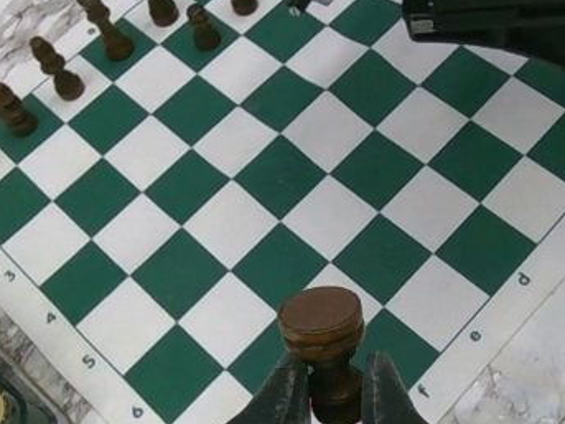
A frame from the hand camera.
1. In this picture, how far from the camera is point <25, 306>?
0.390 meters
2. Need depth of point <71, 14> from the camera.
0.492 meters
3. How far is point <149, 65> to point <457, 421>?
0.280 meters
